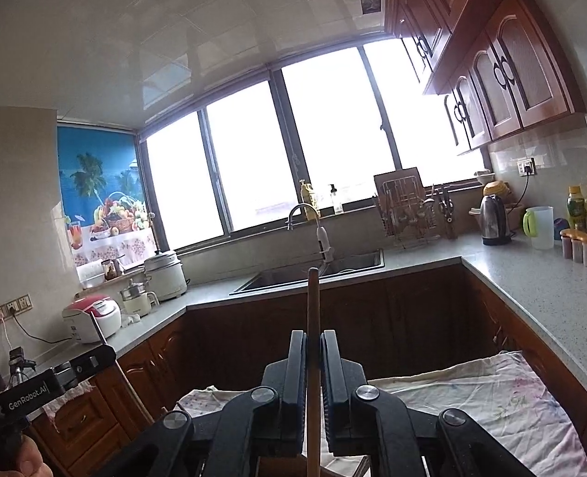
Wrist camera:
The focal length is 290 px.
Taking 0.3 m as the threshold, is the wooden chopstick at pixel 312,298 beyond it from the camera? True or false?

False

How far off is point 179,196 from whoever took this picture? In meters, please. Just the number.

2.29

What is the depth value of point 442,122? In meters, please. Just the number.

1.65

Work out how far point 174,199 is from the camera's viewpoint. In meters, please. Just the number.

2.31

